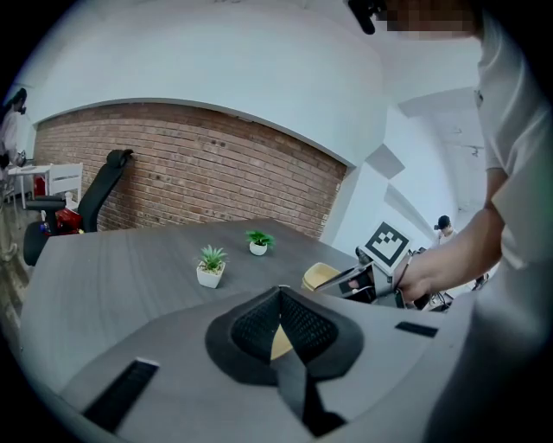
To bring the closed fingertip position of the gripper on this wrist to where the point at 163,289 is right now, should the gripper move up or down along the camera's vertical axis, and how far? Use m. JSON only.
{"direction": "down", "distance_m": 0.081}

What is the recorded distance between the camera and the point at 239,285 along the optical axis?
0.298 meters

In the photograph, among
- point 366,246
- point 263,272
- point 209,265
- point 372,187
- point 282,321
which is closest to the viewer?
point 282,321

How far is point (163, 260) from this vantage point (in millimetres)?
263

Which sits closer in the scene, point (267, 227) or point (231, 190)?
point (267, 227)

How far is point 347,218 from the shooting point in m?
1.029

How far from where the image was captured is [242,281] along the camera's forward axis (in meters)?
0.312

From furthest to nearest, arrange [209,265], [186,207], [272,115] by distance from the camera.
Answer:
[186,207]
[272,115]
[209,265]

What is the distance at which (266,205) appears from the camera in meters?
1.055

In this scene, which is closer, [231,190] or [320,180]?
[231,190]

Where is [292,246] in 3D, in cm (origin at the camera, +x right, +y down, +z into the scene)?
(8.3, 12.0, 64.8)

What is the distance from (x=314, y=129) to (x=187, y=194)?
1.068 metres

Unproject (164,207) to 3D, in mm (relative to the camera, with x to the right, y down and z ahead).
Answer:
(-910, -125, 872)

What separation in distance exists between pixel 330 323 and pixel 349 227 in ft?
3.877

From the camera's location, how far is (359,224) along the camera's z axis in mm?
1078

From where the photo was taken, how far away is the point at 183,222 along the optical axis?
947 millimetres

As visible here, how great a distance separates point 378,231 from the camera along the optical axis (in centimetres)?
17.1

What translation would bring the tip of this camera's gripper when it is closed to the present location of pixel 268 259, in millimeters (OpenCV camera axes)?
(-36, 79, 351)

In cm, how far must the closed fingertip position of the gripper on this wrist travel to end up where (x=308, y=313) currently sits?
4.2

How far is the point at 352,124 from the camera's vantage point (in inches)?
33.28

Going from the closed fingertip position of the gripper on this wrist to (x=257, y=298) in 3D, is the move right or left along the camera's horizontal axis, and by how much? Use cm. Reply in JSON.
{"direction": "left", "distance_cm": 2.1}

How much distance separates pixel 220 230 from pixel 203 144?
73.0cm

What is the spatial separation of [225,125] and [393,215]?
2113 mm

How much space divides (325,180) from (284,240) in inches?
28.83

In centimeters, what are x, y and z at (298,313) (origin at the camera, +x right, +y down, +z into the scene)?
(1.5, 6.3, 7.8)

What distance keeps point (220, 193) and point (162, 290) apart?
86.0cm

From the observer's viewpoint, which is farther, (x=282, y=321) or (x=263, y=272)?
(x=263, y=272)
